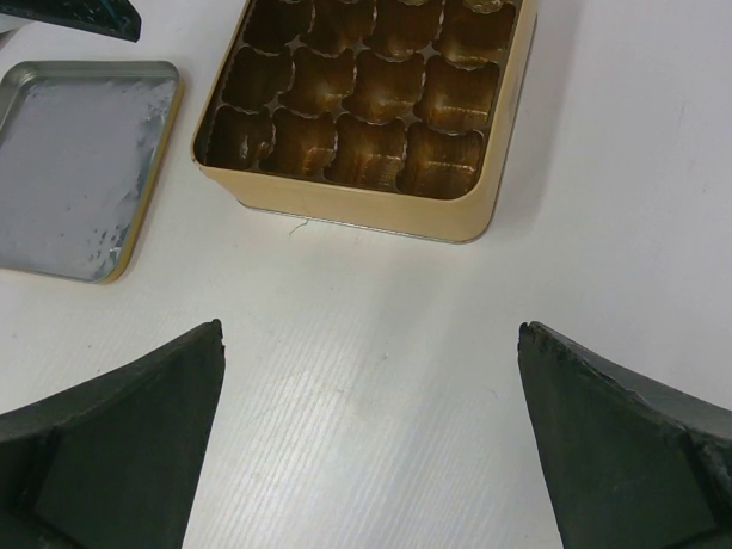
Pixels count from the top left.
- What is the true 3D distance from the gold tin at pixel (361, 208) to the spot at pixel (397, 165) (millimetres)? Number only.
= 42
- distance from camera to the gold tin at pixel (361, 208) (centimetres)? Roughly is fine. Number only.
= 30
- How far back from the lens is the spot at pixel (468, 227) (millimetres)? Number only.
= 290
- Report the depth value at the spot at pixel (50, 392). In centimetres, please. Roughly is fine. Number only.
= 36
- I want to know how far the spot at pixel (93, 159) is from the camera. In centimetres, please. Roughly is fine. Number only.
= 41
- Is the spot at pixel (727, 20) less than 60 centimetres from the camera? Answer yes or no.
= yes
